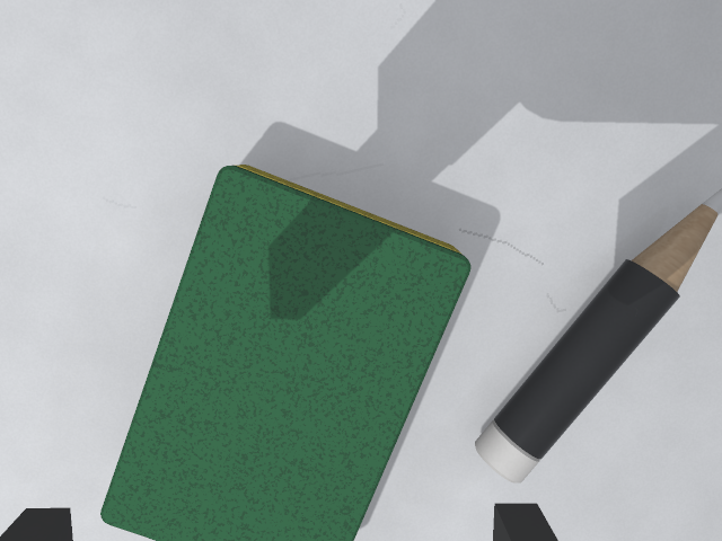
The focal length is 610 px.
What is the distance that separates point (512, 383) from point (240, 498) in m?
0.092

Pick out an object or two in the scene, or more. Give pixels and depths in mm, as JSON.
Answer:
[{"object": "marker", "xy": [593, 347], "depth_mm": 177}, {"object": "sponge", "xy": [282, 367], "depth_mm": 170}]

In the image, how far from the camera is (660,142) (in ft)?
0.602

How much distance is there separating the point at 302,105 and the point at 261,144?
0.017 metres

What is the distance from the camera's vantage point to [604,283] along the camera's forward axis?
19.1 cm

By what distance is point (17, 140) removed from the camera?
7.15 inches

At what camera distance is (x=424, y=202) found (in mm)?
186

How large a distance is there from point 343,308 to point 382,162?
0.156 feet

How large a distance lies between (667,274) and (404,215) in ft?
0.255

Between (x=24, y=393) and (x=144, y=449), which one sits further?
(x=24, y=393)

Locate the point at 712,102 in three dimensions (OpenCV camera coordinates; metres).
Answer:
(0.105, -0.050, 0.181)

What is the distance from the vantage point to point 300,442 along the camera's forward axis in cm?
17.4

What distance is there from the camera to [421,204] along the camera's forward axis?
0.186 meters

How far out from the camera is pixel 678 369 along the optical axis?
19.7 cm

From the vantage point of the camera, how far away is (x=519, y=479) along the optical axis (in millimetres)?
185

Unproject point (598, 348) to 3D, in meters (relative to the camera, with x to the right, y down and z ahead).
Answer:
(0.069, 0.023, 0.177)

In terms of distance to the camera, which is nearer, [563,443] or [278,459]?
[278,459]
